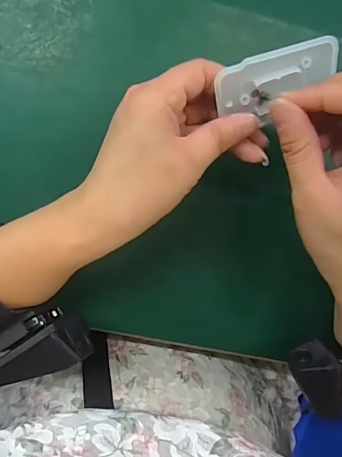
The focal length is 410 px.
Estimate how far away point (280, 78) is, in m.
0.226
